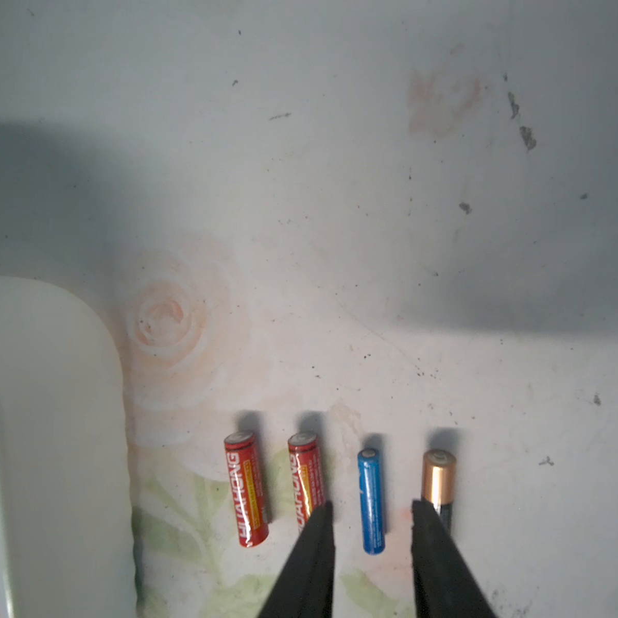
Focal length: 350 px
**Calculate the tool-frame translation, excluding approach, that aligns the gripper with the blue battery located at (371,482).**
right: 0.4cm / down: 4.2cm

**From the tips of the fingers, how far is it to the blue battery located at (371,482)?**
6.1cm

